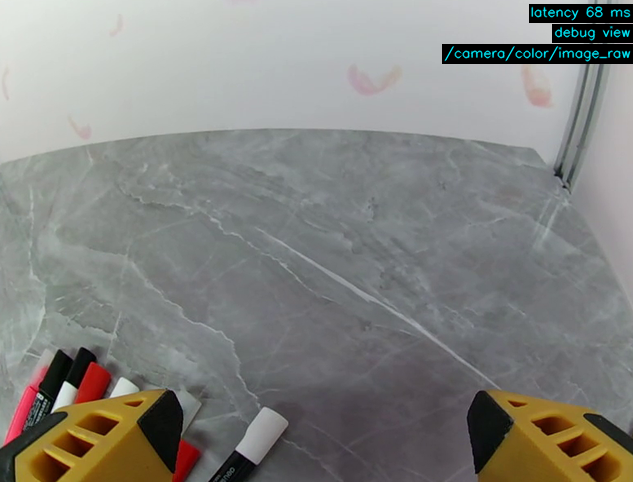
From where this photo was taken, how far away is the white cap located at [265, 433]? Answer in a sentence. The depth of the white cap located at [265, 433] is 0.160 m.
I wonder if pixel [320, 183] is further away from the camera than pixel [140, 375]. yes
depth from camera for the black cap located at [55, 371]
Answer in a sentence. The black cap located at [55, 371] is at a depth of 0.176 m.
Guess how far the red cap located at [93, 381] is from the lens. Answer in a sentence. The depth of the red cap located at [93, 381] is 0.173 m.
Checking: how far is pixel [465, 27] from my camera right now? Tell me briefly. The depth of pixel [465, 27] is 0.326 m.
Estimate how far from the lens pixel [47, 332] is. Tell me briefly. Pixel [47, 332] appears at a camera distance of 0.213 m.
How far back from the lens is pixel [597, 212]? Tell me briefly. Pixel [597, 212] lies at roughly 0.319 m from the camera.
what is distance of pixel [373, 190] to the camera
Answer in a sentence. Relative to the camera, pixel [373, 190] sits at a depth of 0.335 m.
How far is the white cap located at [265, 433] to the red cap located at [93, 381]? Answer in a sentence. distance from the white cap located at [265, 433] to the red cap located at [93, 381] is roughly 0.120 m
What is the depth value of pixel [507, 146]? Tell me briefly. Along the camera's viewing axis, pixel [507, 146] is 0.416 m out.
